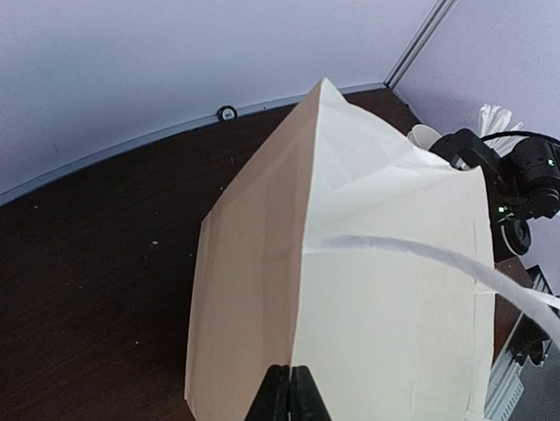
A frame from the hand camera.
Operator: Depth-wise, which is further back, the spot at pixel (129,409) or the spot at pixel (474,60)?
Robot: The spot at pixel (474,60), I'd say.
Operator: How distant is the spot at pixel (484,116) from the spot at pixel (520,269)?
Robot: Close to 43.3 centimeters.
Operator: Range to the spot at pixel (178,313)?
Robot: 37.2 centimeters, roughly.
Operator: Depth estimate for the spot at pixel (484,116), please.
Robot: The spot at pixel (484,116) sits about 49.0 centimeters away.
